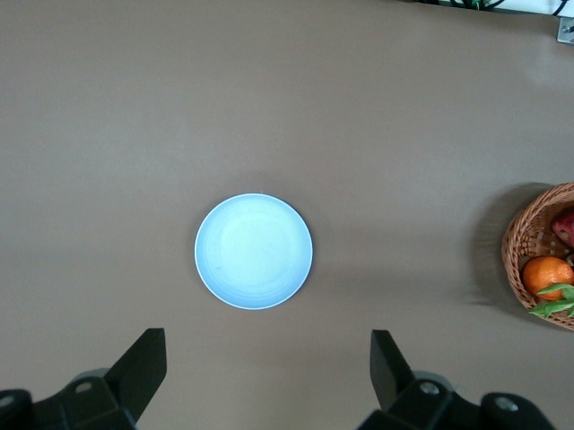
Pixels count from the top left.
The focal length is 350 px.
Depth of the blue plate from the viewer?
A: 115.9in
B: 68.5in
C: 23.9in
D: 40.5in
=> C: 23.9in
Tell me how wide the blue plate is.
A: 11.4in
B: 3.8in
C: 5.5in
D: 7.9in
=> D: 7.9in
